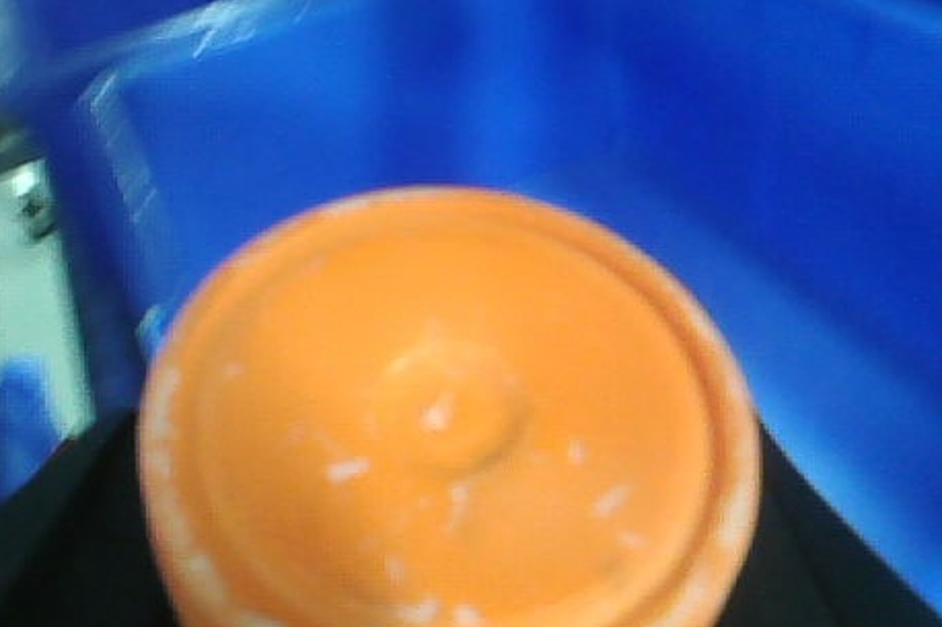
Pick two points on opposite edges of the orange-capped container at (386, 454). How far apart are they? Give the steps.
True size ≈ 5.0 cm
Edge pixels: (140, 454), (757, 454)
Size in pixels = 757 − 140 = 617 px
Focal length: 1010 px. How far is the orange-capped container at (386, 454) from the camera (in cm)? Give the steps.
Depth = focal length × true size ÷ size in pixels = 1010 × 5.0 ÷ 617 = 8.2 cm
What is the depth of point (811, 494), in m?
0.092
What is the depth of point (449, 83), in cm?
60.4
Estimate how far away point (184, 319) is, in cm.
9.4
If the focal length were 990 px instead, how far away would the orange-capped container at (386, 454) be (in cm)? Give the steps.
Depth = focal length × true size ÷ size in pixels = 990 × 5.0 ÷ 617 = 8.0 cm
